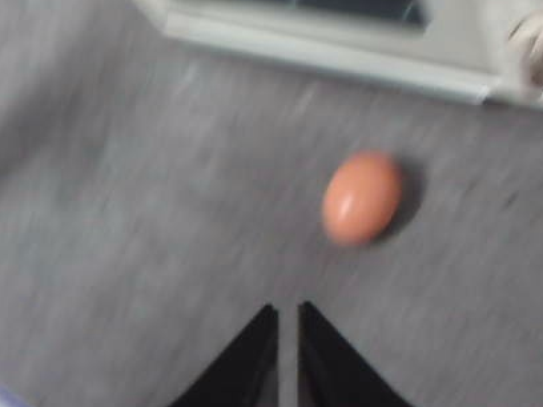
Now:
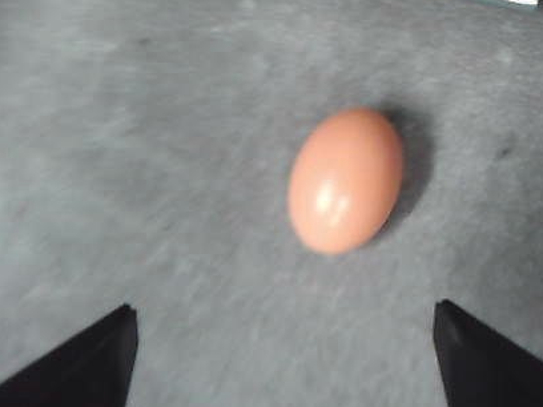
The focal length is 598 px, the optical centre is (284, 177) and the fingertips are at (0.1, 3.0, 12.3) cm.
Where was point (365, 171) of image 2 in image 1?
[373, 193]
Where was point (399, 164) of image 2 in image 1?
[398, 188]
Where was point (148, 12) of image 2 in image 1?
[234, 109]
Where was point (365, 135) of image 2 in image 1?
[374, 173]
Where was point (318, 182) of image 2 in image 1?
[342, 200]
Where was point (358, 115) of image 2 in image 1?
[372, 163]
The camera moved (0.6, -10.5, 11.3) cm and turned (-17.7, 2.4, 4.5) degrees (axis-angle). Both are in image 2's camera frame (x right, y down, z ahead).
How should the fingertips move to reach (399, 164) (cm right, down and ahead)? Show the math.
In image 1: (398, 188)
Lens distortion: small
Without the rotation = (398, 188) rotated by (17.7, -2.4, -4.5) degrees = (370, -10)
Disparity in y = -10 - 164 = -174 px
Pixels from centre = -10 - 177 = -187 px
Depth = (focal length * move down - pixels from centre * move ahead) / disparity = (598 * (-10.5) - (-187) * 11.3) / (-174) = (-6279 - (-2113.1)) / (-174) = -4165.9 / (-174) = 23.9 cm
Right of the camera = (x - centre x) * depth / focal length = (399 - 284) * 23.9 / 598 = 4.6 cm
Down from the camera = (y - centre y) * depth / focal length = (164 - 177) * 23.9 / 598 = -0.5 cm
Offset = (right, down, depth) - fingertips = (4.6, -0.5, 23.9) - (0.1, 3.0, 12.3) = (4.5, -3.5, 11.6) cm
Between the fingers? no
